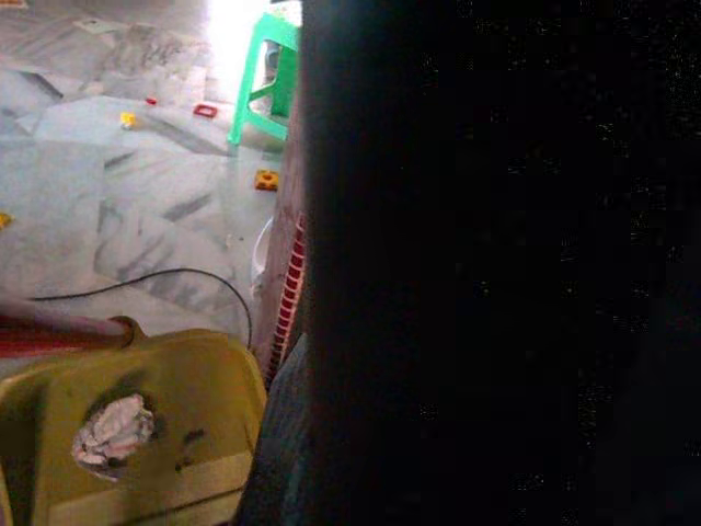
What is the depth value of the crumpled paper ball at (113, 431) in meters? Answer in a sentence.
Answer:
That's 0.580 metres.
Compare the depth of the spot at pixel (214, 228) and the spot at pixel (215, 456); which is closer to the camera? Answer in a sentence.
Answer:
The spot at pixel (215, 456) is the nearer one.
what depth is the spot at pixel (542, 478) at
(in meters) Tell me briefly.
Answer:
Roughly 0.062 metres.
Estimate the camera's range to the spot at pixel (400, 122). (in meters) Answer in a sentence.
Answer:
The depth is 0.058 metres.
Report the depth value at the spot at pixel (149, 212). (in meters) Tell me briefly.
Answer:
Estimated at 1.112 metres.
